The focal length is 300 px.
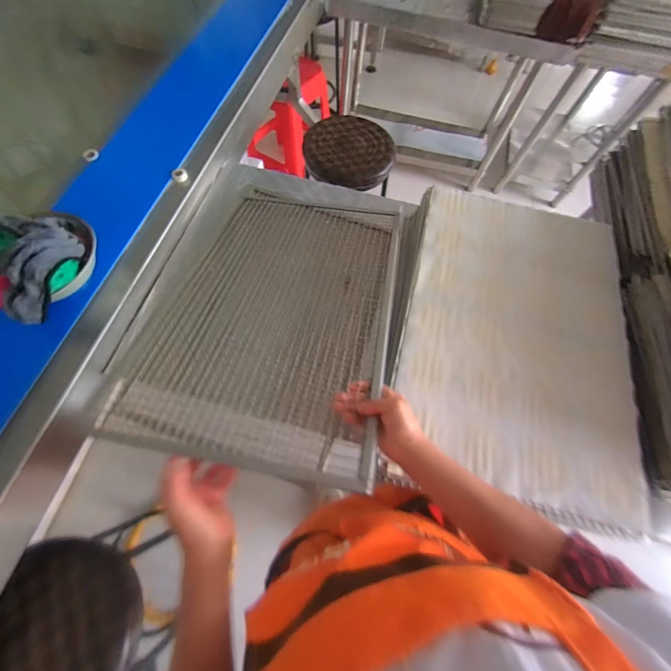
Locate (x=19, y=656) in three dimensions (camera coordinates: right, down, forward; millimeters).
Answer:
(-530, 536, 513)

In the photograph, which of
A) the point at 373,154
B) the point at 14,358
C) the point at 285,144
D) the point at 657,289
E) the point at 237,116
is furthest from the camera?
the point at 285,144

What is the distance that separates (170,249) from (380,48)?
2.194 m

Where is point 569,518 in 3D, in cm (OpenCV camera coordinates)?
(32.4, 25.3, 42.5)

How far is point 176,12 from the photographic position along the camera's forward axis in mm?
1647

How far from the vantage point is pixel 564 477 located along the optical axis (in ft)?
1.443

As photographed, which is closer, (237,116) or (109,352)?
(109,352)

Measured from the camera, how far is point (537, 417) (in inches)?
18.34

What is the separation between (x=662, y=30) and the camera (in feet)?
2.977

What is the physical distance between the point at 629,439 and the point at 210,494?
582 mm

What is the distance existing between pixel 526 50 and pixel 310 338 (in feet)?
4.710

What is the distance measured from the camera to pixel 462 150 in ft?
5.147

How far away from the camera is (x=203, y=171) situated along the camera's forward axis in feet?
2.332

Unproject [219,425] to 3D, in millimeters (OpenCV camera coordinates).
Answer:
(-193, 149, 501)

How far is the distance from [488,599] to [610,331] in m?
0.539

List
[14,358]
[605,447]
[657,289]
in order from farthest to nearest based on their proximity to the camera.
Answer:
[14,358] > [657,289] > [605,447]

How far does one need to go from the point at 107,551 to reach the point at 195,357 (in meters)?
0.391

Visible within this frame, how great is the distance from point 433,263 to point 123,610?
2.740ft

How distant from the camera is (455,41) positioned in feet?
3.569

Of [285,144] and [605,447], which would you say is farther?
[285,144]

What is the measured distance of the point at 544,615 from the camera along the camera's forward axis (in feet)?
0.575

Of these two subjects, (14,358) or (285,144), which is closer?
(14,358)

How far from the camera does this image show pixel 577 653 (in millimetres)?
160
